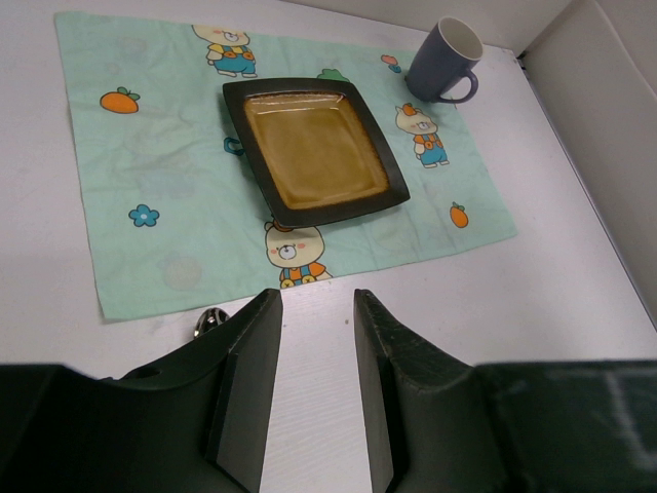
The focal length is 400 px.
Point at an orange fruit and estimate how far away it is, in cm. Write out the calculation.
Pixel: (457, 213)
Endpoints: (453, 202), (463, 227)
Span in the image = sqrt((463 - 453)^2 + (227 - 202)^2) = 27 px
Physical span ≈ 3.9 cm
Depth = focal length * physical span / span in the image = 400 * 3.9 / 27 = 57.8 cm
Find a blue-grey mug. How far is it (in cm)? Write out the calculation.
Pixel: (446, 59)
Endpoints: (418, 49), (476, 78)
Span in the image = sqrt((476 - 418)^2 + (78 - 49)^2) = 65 px
Physical span ≈ 9.6 cm
Depth = focal length * physical span / span in the image = 400 * 9.6 / 65 = 59.1 cm
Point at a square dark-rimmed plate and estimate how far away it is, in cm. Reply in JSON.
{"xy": [318, 151], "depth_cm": 50.3}
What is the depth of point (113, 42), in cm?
44.8
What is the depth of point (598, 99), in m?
0.76
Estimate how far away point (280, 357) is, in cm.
39.0
